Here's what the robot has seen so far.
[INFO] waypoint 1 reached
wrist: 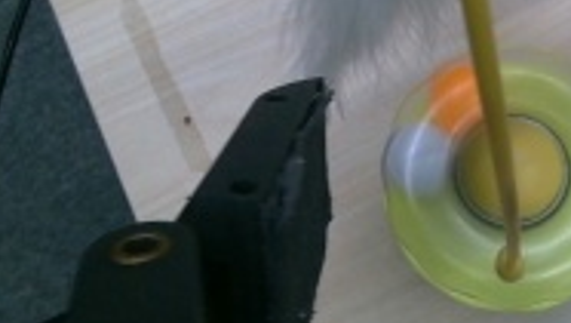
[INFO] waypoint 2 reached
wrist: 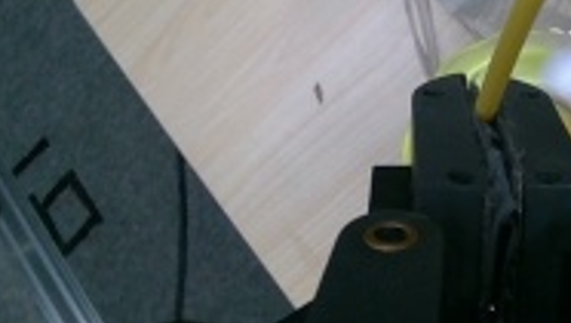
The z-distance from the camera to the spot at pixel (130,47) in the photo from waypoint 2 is 21.7 inches.
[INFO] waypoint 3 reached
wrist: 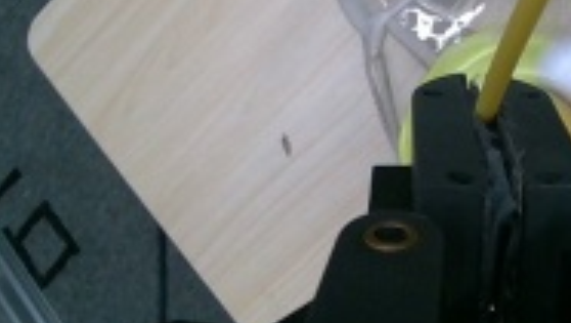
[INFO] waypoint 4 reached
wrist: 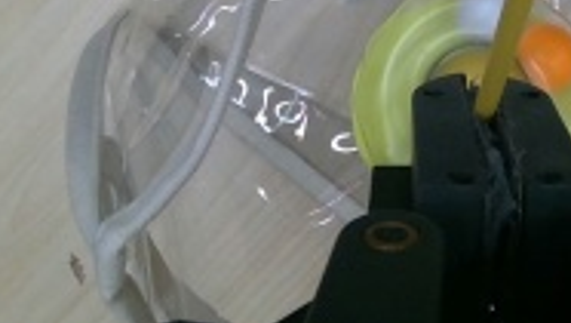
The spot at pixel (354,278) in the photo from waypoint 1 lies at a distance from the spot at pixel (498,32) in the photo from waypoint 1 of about 4.6 inches.
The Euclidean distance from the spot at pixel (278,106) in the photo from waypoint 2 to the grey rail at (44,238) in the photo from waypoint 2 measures 39.5 inches.
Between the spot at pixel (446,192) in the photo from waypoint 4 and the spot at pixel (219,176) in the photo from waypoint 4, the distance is 10.5 inches.
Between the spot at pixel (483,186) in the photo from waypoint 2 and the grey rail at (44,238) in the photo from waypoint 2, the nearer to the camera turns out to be the spot at pixel (483,186) in the photo from waypoint 2.
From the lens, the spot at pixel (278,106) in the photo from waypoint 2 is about 19.6 inches away.
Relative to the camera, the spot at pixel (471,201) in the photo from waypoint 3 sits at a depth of 3.3 inches.
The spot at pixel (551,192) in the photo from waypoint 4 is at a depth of 3.2 inches.
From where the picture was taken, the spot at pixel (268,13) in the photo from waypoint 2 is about 19.7 inches away.
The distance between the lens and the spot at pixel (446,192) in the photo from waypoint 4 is 3.3 inches.
